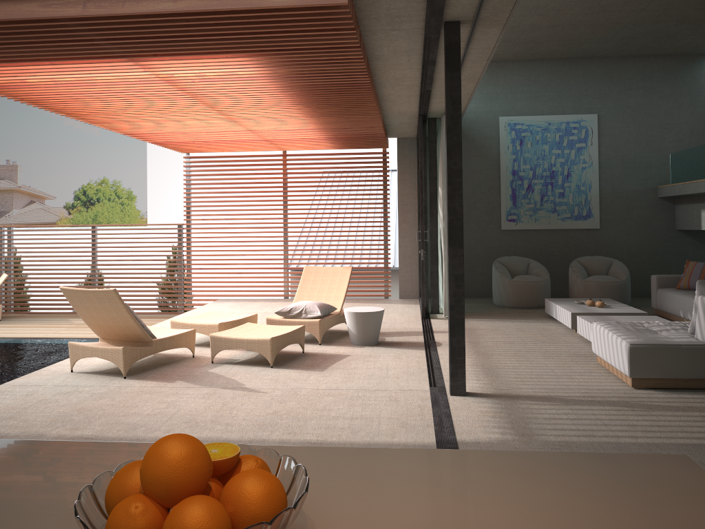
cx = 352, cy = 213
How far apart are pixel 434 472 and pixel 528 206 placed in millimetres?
10356

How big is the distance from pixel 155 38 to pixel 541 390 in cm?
407

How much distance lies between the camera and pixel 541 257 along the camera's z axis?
1096 centimetres

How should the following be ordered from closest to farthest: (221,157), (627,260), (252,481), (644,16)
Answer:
(252,481) < (644,16) < (627,260) < (221,157)

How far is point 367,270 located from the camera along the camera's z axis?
14394 mm

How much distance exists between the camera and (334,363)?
6.02 meters

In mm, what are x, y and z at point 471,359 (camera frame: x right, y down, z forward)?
(1181, 1447, 6014)

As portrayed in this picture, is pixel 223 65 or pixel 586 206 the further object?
pixel 586 206

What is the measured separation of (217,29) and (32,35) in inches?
53.5

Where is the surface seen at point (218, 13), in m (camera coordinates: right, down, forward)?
(-0.90, -1.34, 4.07)

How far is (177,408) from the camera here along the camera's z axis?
458 cm

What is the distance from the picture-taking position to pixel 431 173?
9162 mm

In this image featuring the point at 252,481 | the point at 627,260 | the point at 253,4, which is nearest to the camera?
the point at 252,481

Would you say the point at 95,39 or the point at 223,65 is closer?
the point at 95,39

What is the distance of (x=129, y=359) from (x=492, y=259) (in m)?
7.17

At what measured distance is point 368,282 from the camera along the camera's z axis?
11307mm

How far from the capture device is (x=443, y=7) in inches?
173

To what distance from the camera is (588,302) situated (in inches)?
312

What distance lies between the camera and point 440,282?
386 inches

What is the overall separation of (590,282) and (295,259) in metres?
5.17

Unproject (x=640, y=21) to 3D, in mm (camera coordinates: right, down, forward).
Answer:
(4244, -2833, 8961)

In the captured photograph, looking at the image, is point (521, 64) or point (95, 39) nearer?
point (95, 39)

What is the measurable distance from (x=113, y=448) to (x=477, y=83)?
6.37 m
